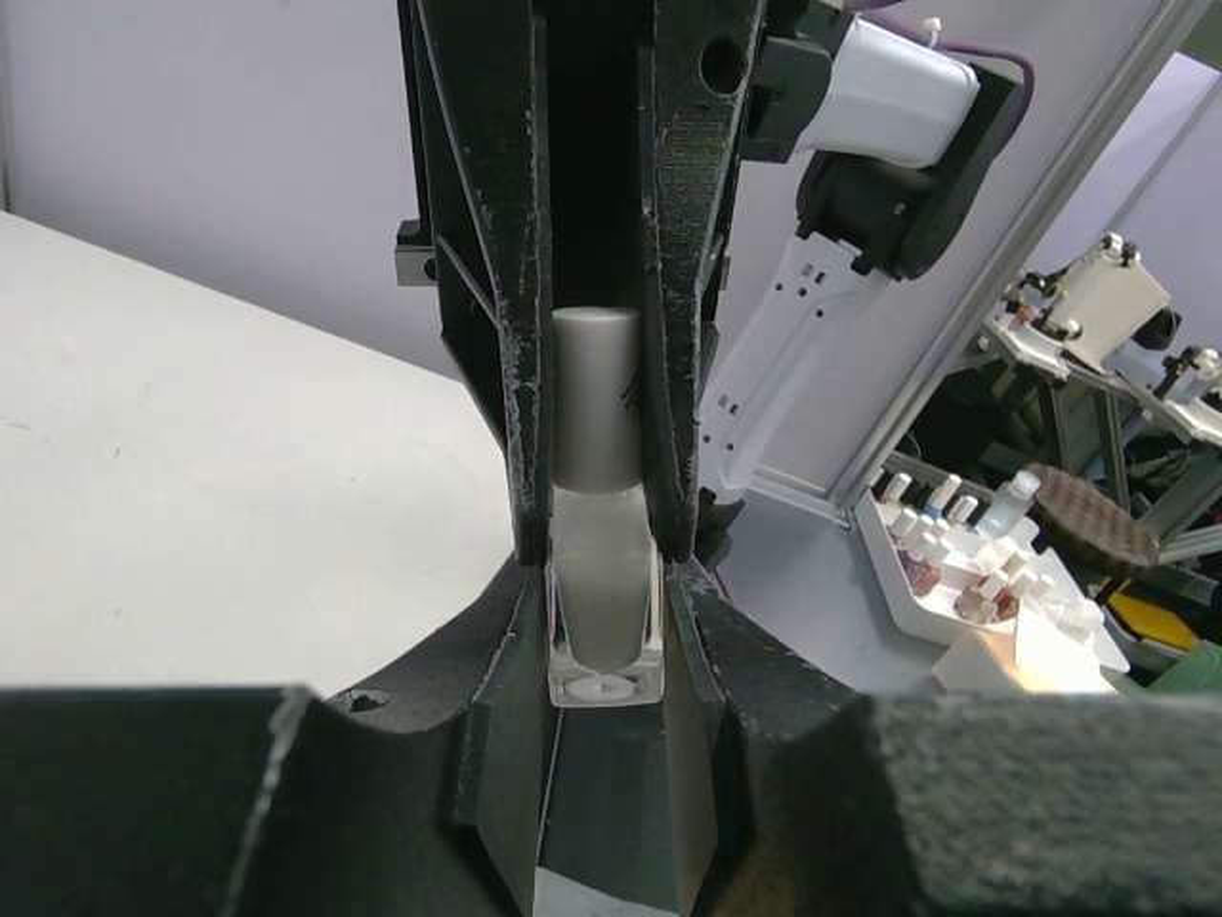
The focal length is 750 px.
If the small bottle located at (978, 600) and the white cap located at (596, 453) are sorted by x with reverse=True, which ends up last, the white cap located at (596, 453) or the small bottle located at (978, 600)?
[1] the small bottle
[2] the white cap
2
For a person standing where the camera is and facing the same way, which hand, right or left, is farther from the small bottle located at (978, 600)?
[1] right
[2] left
2
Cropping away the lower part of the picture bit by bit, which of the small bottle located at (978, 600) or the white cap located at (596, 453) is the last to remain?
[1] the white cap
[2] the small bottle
1
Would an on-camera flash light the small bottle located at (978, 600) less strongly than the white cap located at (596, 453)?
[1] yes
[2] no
1
